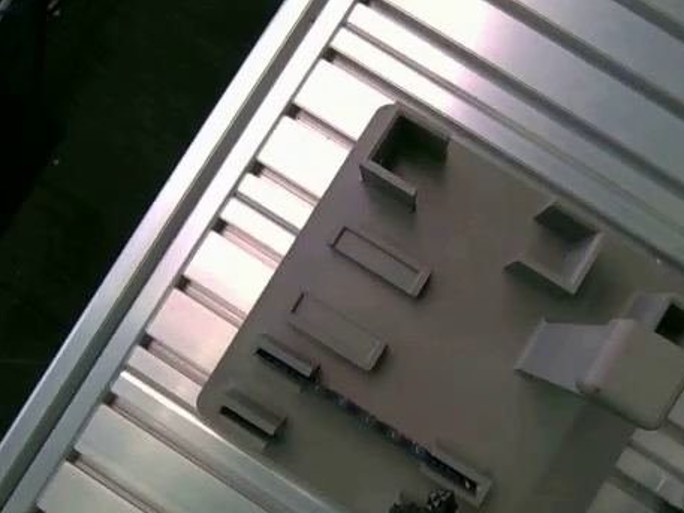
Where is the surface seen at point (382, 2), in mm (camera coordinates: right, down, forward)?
(24, -149, 357)

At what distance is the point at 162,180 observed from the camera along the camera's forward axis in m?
1.143

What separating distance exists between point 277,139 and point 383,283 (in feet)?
0.343

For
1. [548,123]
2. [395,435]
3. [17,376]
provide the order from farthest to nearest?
[17,376] → [548,123] → [395,435]

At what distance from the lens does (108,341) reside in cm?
35.3

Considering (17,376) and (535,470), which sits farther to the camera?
(17,376)

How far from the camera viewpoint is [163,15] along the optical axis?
1.173 metres

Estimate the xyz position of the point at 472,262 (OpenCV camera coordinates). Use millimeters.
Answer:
(73, 3, 329)

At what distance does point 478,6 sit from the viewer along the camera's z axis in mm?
350

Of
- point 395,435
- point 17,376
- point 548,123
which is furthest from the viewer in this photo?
point 17,376

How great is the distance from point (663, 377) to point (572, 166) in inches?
7.08

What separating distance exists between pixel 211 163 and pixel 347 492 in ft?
0.669

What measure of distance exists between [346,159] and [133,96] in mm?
941

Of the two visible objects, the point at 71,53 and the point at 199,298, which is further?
the point at 71,53

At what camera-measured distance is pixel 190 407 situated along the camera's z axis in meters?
0.341

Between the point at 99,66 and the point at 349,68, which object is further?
the point at 99,66

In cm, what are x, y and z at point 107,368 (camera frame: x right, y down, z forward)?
(-13.6, 6.5, 34.8)

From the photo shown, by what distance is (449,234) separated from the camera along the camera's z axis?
331 mm

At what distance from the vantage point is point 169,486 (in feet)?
1.106

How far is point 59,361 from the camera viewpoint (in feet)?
1.145

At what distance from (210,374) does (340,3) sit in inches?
9.02

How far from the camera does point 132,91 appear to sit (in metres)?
1.163

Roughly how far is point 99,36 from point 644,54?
3.630 feet
